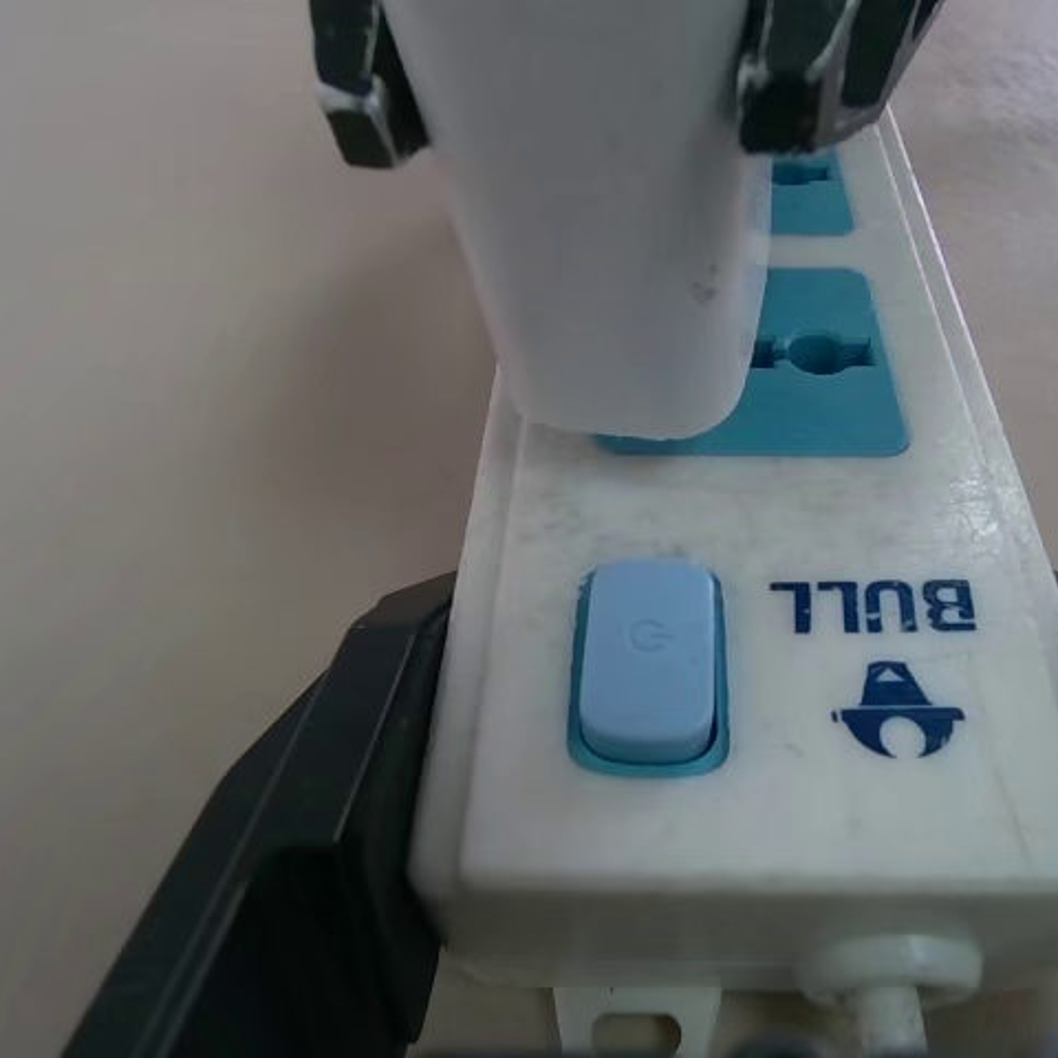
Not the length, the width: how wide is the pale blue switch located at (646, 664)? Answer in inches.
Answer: 0.4
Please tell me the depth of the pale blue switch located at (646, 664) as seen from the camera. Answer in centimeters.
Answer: 7.4
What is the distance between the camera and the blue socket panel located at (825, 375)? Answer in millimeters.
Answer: 103
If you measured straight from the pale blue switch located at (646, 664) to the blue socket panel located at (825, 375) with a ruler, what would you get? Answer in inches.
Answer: 1.8
